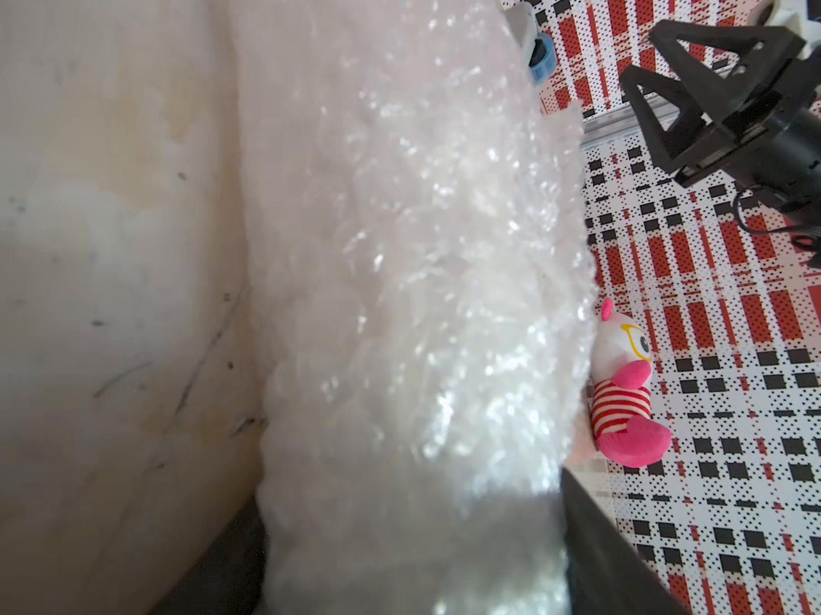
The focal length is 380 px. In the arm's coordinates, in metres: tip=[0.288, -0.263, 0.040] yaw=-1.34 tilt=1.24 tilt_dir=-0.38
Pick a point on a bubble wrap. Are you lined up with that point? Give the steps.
Bubble wrap: pixel (415, 180)
Where the gripper would land, going straight down: (318, 486)
Error right in the image ~ -0.047 m, after correcting for the viewing angle (in raw pixels, the point is right of the landing spot)
Error up in the image ~ 0.047 m
Image right, in the arm's axes = (cos(yaw), sin(yaw)) = (cos(-1.34), sin(-1.34)) = (0.229, -0.973)
Image up, in the arm's axes = (-sin(yaw), cos(yaw)) = (0.973, 0.229)
Move = error right * image right + error up * image up = -0.047 * (0.229, -0.973) + 0.047 * (0.973, 0.229) = (0.035, 0.056) m
Target = tip + move = (0.288, -0.263) + (0.035, 0.056) = (0.323, -0.207) m
Length of the move = sqrt(0.035**2 + 0.056**2) = 0.066 m
Lined up (within 0.02 m)? 0.066 >= 0.02, so no
